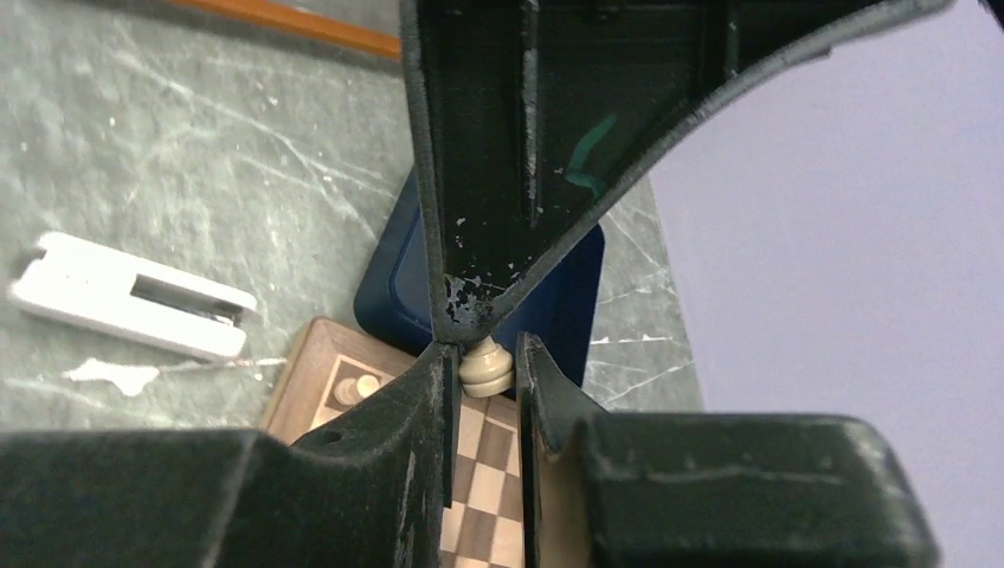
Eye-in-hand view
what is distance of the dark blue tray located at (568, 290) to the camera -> roughly 50 centimetres
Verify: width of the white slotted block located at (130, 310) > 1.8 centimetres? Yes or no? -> yes
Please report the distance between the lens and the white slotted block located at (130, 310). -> roughly 26 centimetres
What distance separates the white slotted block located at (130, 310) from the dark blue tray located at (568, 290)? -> roughly 35 centimetres
